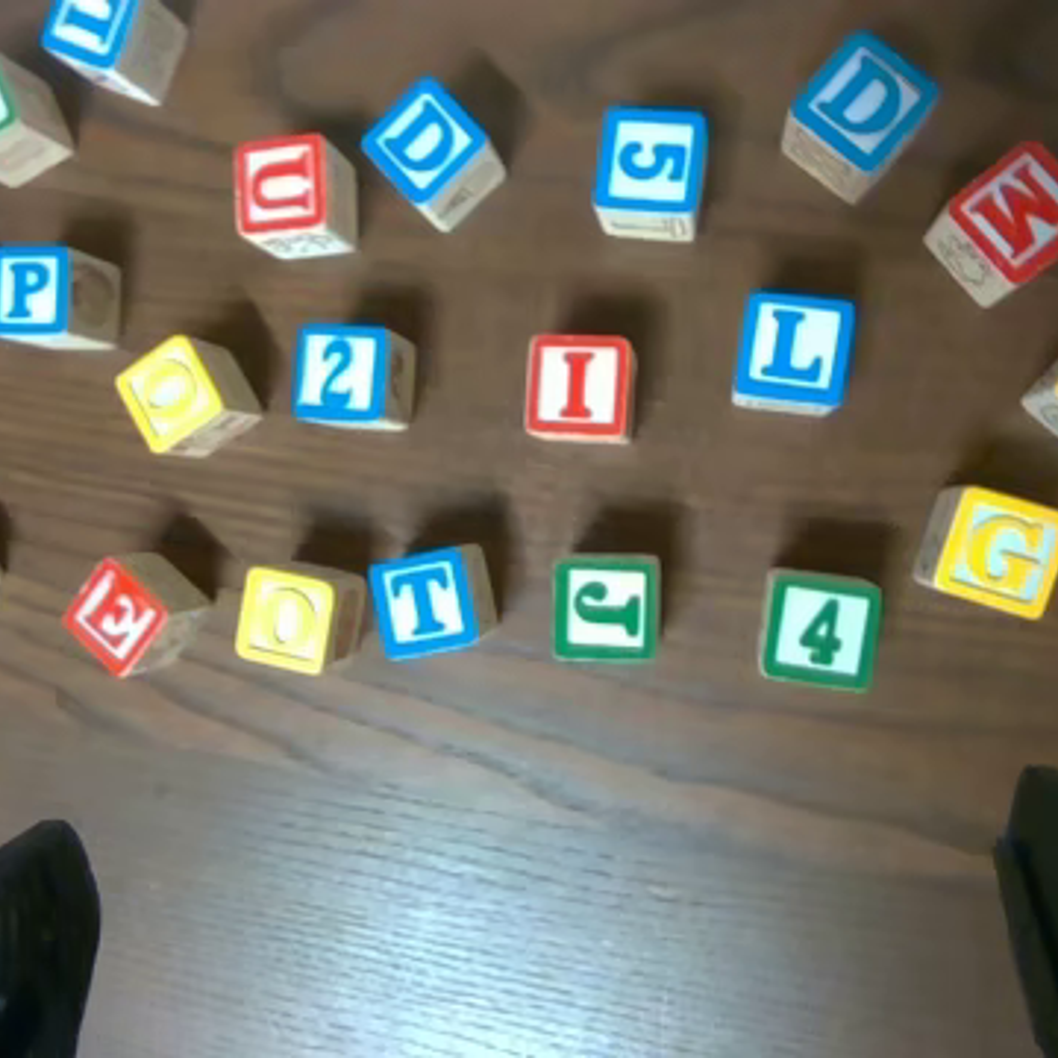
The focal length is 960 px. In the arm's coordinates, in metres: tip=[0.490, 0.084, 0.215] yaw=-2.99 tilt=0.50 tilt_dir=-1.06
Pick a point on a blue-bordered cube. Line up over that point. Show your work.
Blue-bordered cube: at (653, 145)
Going straight down, the gripper lands at: (647, 657)
Error right in the image: about 0.005 m
Error up in the image: about 0.153 m
Image right, in the arm's axes = (cos(yaw), sin(yaw)) = (cos(-2.99), sin(-2.99)) = (-0.989, -0.151)
Image up, in the arm's axes = (-sin(yaw), cos(yaw)) = (0.151, -0.989)
Move = error right * image right + error up * image up = 0.005 * (-0.989, -0.151) + 0.153 * (0.151, -0.989) = (0.018, -0.152) m
Goal = tip + move = (0.490, 0.084) + (0.018, -0.152) = (0.508, -0.068) m
Distance to move = sqrt(0.018^2 + (-0.152)^2) = 0.153 m
Already lined up (within 0.02 m)? 0.153 >= 0.02, so no
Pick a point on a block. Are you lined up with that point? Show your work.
Block: at (1018, 218)
Going straight down, the gripper lands at: (647, 657)
Error right in the image: about 0.104 m
Error up in the image: about 0.125 m
Image right, in the arm's axes = (cos(yaw), sin(yaw)) = (cos(-2.99), sin(-2.99)) = (-0.989, -0.151)
Image up, in the arm's axes = (-sin(yaw), cos(yaw)) = (0.151, -0.989)
Move = error right * image right + error up * image up = 0.104 * (-0.989, -0.151) + 0.125 * (0.151, -0.989) = (-0.084, -0.139) m
Goal = tip + move = (0.490, 0.084) + (-0.084, -0.139) = (0.406, -0.055) m
Distance to move = sqrt((-0.084)^2 + (-0.139)^2) = 0.162 m
Lined up (within 0.02 m)? 0.162 >= 0.02, so no
